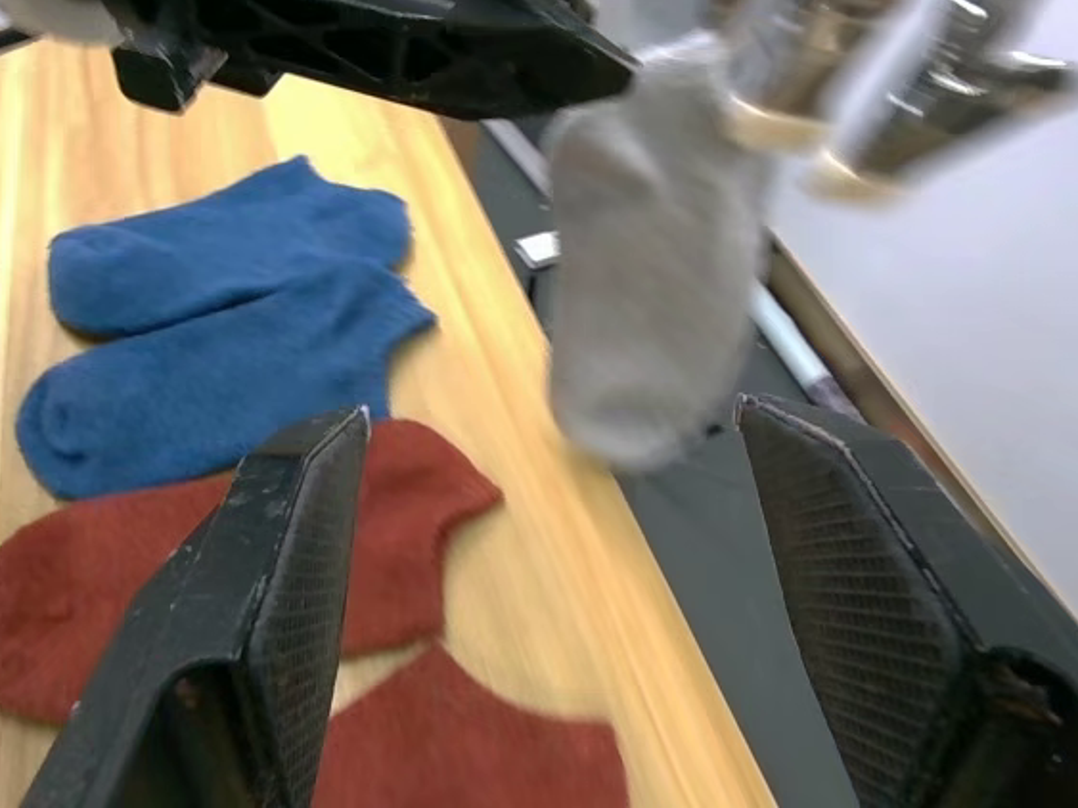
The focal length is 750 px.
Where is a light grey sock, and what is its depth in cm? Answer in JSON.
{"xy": [655, 194], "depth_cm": 21.4}
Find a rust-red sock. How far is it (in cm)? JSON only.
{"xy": [426, 740], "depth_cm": 25.2}
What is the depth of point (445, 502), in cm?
31.2
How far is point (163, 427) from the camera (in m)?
0.308
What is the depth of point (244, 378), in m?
0.335
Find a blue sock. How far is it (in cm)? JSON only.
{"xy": [140, 272], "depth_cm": 35.5}
